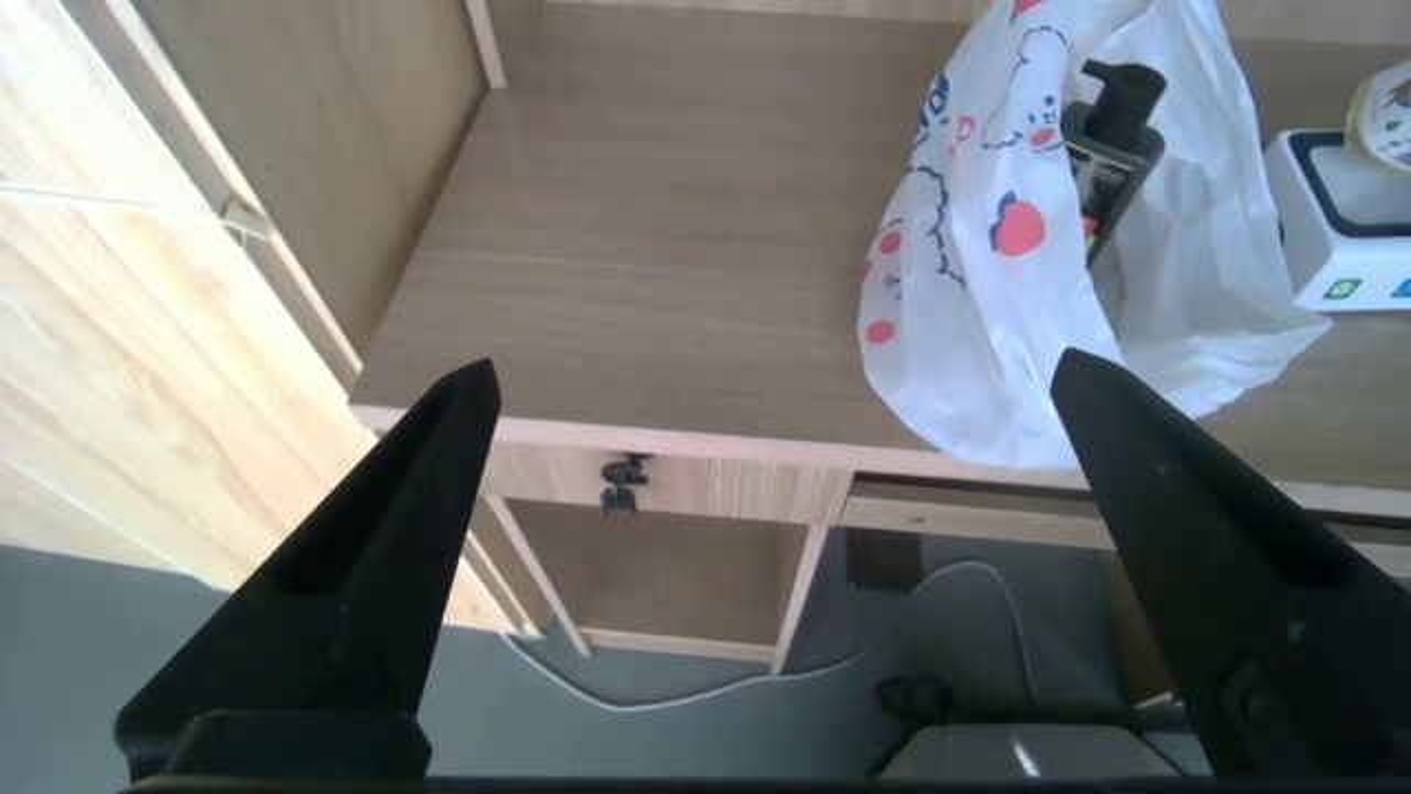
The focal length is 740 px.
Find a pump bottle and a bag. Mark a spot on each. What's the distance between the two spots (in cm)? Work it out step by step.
Pump bottle: pixel (1110, 133), depth ≈ 43.2 cm
Bag: pixel (993, 267), depth ≈ 35.9 cm
Difference in the image plane ≈ 13.8 cm
Depth difference = 43.2 − 35.9 = 7.3 cm
Distance = √(difference in the image plane² + depth difference²) = √(13.8² + 7.3²) = 15.6 cm
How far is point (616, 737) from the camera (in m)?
1.018
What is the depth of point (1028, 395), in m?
0.362
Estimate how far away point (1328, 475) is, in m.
0.429
